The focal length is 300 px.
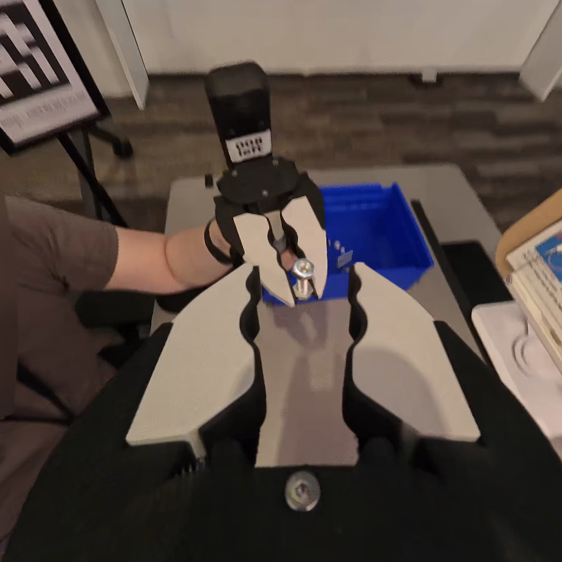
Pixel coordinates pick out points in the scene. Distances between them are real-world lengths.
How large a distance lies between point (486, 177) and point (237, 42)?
2.115 metres

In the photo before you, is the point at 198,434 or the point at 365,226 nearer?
the point at 198,434

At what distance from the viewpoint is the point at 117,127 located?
2.187m

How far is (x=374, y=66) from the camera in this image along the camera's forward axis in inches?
100.14

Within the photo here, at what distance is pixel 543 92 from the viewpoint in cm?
243.0

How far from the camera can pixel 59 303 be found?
1.513 ft

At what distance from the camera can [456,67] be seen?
258.0 cm

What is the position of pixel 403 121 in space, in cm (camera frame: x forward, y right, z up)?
(223.1, 96.1, 123.5)

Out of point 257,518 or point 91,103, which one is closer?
point 257,518

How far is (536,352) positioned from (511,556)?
613 mm

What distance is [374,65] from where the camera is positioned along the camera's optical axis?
2.543 m

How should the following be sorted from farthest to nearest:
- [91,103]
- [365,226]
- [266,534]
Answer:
[91,103] > [365,226] > [266,534]

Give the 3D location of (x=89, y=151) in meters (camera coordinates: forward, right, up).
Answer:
(1.432, -0.845, 0.579)

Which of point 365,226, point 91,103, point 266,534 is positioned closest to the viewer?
point 266,534

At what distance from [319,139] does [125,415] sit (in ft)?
7.561

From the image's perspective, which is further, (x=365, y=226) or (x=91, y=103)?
(x=91, y=103)

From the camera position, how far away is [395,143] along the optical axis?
81.81 inches

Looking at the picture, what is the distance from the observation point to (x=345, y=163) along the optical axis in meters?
1.953

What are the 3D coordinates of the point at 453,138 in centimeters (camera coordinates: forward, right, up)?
(211.2, 130.4, 106.0)

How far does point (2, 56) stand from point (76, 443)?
0.905 meters

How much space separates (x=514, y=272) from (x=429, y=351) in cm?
46.4

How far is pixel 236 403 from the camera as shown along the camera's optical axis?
7.0 centimetres

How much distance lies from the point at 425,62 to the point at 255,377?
11.171 feet
